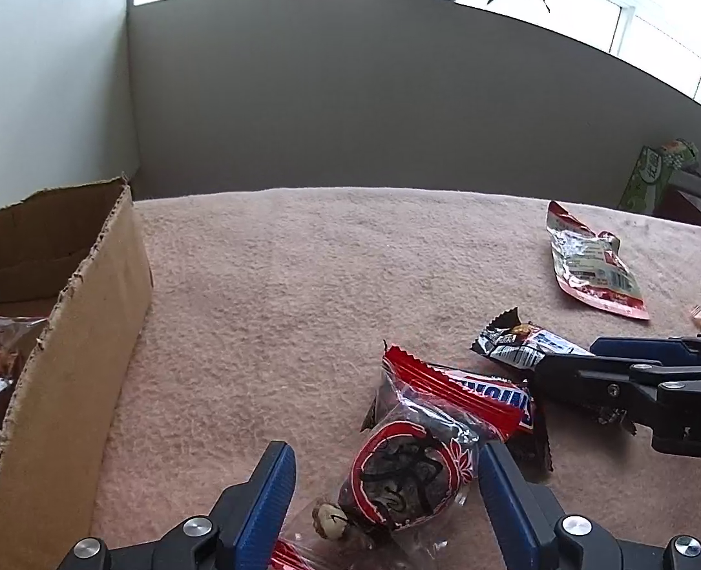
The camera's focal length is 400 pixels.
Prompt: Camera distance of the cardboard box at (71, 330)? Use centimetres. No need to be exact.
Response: around 10 cm

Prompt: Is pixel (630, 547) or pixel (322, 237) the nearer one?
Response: pixel (630, 547)

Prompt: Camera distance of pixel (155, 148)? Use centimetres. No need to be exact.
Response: around 66 cm

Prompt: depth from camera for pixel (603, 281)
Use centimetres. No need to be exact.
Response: around 23 cm

